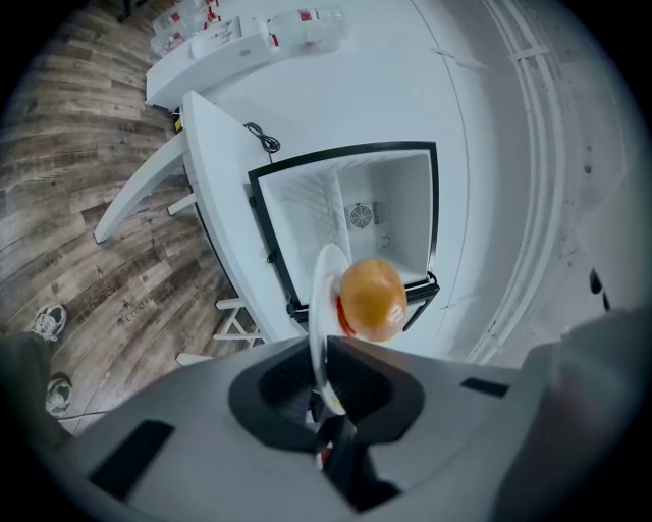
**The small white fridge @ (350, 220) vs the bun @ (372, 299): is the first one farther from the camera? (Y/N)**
Y.

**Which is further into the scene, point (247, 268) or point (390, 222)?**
point (390, 222)

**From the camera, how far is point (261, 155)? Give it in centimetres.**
45.7

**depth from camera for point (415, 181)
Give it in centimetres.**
36.9

